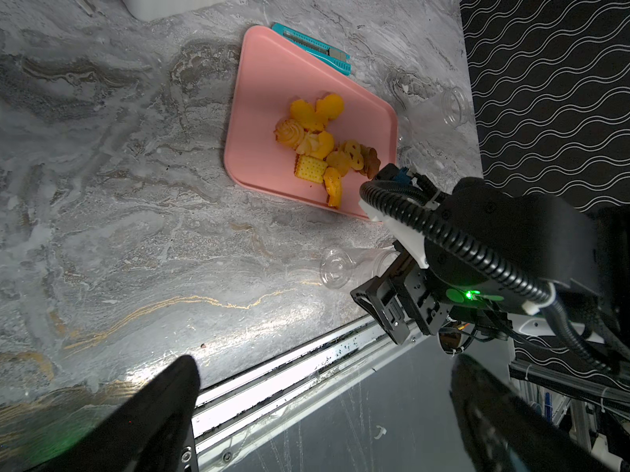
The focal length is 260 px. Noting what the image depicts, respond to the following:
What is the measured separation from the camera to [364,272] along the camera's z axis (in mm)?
450

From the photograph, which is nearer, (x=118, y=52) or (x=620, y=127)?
(x=118, y=52)

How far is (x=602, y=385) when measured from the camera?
567 millimetres

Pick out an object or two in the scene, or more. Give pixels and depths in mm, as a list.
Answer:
- cookies (319, 143): 385 mm
- pink tray (265, 81): 366 mm

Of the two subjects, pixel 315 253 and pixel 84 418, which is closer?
pixel 84 418

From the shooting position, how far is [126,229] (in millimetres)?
283

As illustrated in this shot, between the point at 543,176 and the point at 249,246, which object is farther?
the point at 543,176

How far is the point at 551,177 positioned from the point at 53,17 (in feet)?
2.981

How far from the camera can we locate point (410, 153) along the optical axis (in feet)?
1.751

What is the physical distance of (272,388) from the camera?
0.359 meters

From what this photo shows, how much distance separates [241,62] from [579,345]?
41.5 centimetres

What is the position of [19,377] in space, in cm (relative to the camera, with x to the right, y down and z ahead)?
(-25.1, 11.3, 24.3)

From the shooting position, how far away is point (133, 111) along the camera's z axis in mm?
287

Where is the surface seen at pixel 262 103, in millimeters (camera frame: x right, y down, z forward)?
(-72, -173, 363)

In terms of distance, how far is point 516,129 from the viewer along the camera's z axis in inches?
26.11

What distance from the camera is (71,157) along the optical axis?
26.2 cm

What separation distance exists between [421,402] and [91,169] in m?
0.603

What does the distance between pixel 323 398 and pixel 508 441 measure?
0.372 metres
